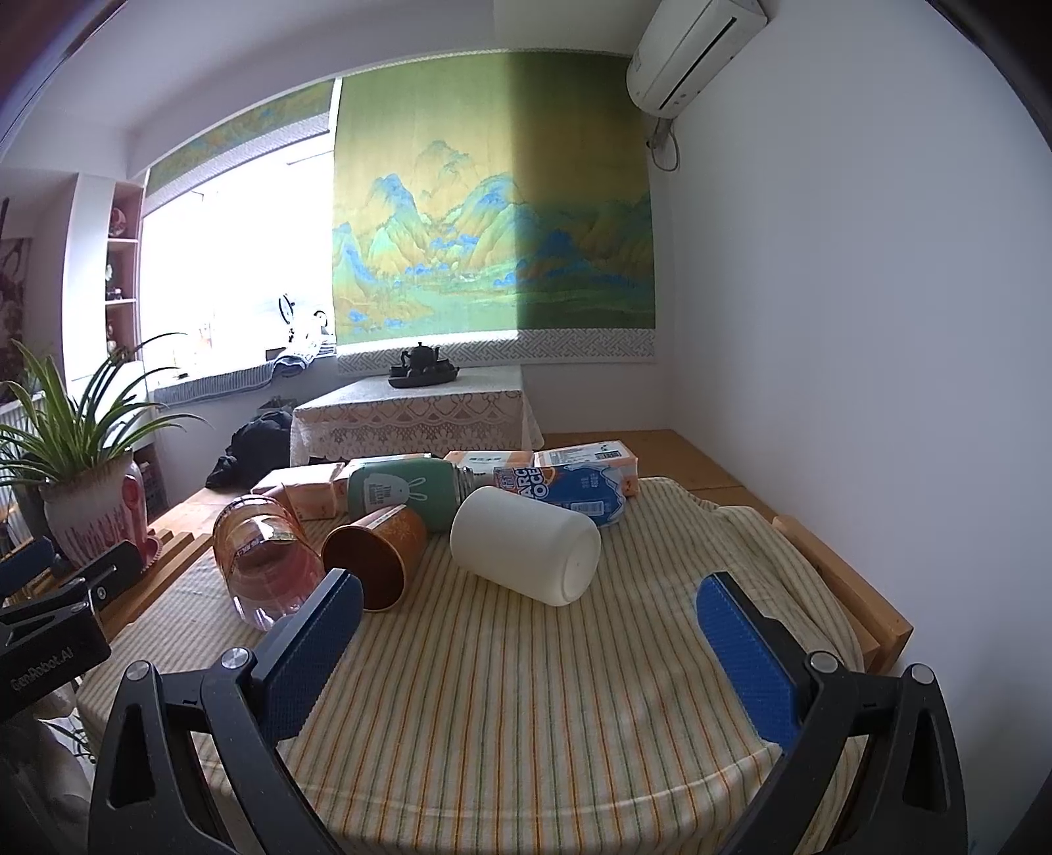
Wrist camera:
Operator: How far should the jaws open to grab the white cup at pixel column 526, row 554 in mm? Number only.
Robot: 68
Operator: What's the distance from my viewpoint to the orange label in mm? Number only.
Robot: 233
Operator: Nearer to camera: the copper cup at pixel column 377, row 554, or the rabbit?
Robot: copper cup
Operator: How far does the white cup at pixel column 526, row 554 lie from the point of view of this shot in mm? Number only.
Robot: 265
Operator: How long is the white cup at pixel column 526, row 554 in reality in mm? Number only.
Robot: 115
